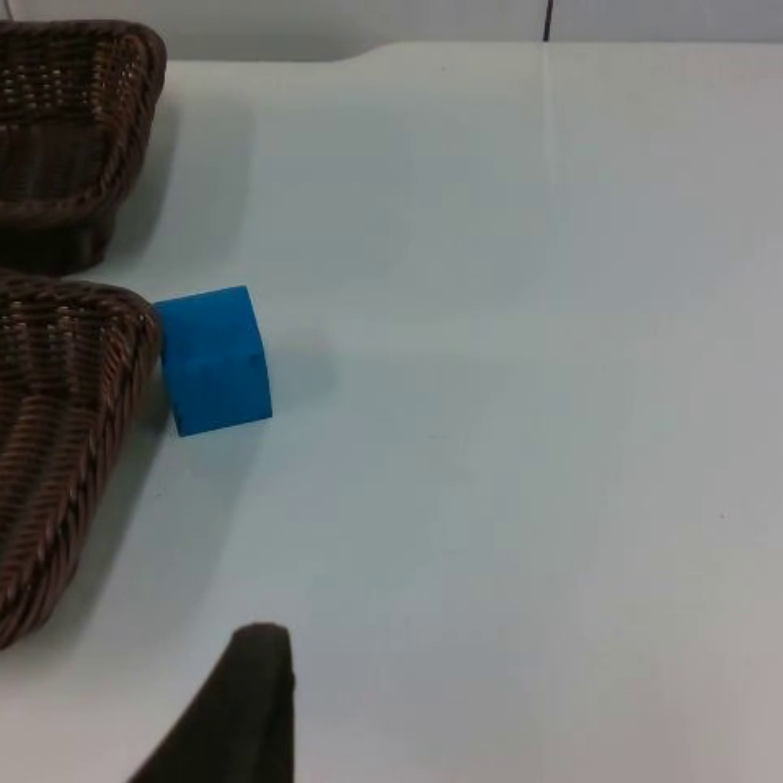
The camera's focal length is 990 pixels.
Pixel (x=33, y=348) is 36 millimeters above the work surface.
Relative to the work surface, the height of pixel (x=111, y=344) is 50 millimeters.
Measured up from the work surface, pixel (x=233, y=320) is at 50 millimeters.
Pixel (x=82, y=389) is 19 millimeters above the work surface.
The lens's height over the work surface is 387 millimeters.
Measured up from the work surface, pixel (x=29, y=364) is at 27 millimeters.
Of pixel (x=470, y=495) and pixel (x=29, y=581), pixel (x=470, y=495) is lower.
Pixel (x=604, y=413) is 0 millimeters above the work surface.
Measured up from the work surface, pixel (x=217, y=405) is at 18 millimeters.
